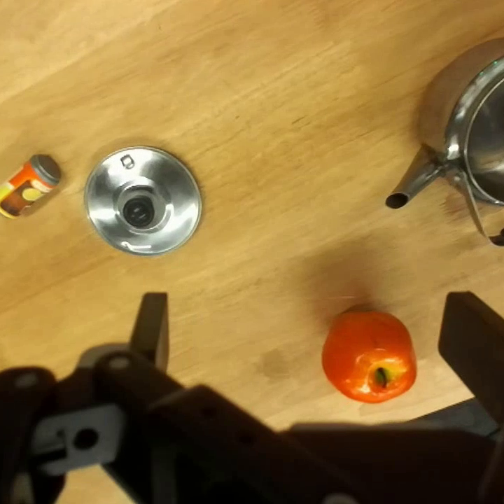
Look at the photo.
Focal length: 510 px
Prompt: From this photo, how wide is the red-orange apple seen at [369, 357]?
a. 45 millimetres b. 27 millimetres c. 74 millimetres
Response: c.

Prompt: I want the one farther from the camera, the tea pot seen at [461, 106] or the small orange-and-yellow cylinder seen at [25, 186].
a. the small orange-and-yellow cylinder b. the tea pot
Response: a.

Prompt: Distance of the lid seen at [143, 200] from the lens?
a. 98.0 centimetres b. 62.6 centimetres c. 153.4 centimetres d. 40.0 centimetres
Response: d.

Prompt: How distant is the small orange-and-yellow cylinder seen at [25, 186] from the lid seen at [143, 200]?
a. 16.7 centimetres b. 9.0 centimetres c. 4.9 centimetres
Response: b.

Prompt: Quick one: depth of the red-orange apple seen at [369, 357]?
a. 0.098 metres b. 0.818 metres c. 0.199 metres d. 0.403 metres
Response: d.

